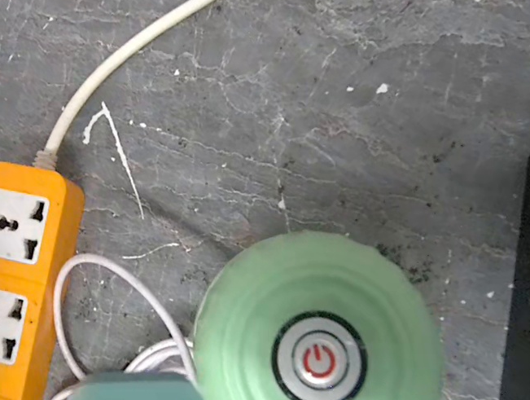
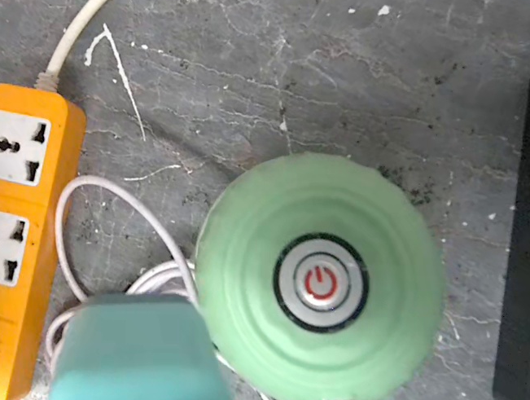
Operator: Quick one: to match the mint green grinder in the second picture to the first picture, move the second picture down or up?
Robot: down
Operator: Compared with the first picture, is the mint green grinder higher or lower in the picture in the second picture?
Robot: higher
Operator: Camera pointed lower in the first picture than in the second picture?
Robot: no
